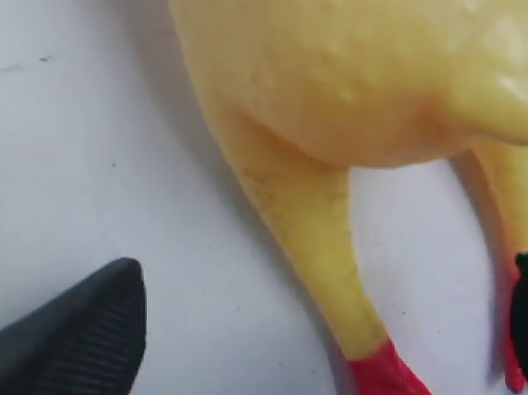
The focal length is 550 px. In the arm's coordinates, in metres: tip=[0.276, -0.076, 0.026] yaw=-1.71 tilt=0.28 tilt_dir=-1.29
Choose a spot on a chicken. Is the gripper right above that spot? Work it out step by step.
Chicken: at (348, 45)
Going straight down, the gripper lands at: (307, 270)
Offset right in the picture ≈ -0.005 m (measured in the arm's xy plane; from this camera angle, the point appears right of the landing spot)
Offset up in the picture ≈ 0.058 m
Picture right, in the arm's axes = (cos(yaw), sin(yaw)) = (cos(-1.71), sin(-1.71)) = (-0.139, -0.990)
Picture up, in the arm's axes = (-sin(yaw), cos(yaw)) = (0.990, -0.139)
Move = offset right × picture right + offset up × picture up = -0.005 × (-0.139, -0.990) + 0.058 × (0.990, -0.139) = (0.058, -0.003) m
Goal = tip + move = (0.276, -0.076) + (0.058, -0.003) = (0.334, -0.079) m
Length of the move = √(0.058² + (-0.003)²) = 0.058 m
Lined up (within 0.02 m)? 0.058 ≥ 0.02, so no
